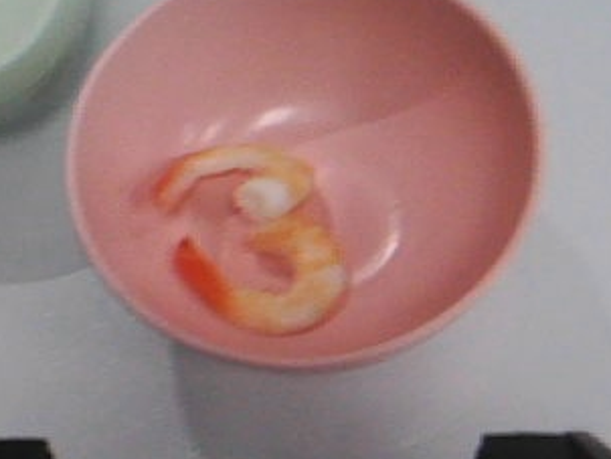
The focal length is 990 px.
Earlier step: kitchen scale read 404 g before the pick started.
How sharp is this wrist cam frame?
It's soft and a bit blurry, with little fine detail.
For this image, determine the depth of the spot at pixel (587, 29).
The depth is 0.357 meters.
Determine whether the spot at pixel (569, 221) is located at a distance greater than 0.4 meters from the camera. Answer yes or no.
no
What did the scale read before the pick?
404 g
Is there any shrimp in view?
Yes, there is
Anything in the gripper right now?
No, nothing held
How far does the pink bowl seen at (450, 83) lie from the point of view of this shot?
Close to 0.314 meters.
